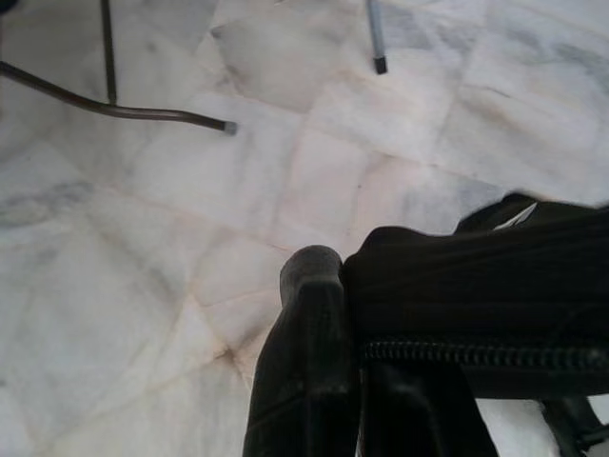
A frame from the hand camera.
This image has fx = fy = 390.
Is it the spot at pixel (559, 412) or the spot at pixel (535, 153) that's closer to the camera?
The spot at pixel (559, 412)
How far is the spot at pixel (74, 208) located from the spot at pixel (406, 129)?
71.3 centimetres
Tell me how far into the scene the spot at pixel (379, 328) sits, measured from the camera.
6.5 centimetres
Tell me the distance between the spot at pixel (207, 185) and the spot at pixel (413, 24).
56.2 centimetres
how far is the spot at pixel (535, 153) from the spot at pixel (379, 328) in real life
78.8 centimetres
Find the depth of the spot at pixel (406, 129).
75.4 centimetres
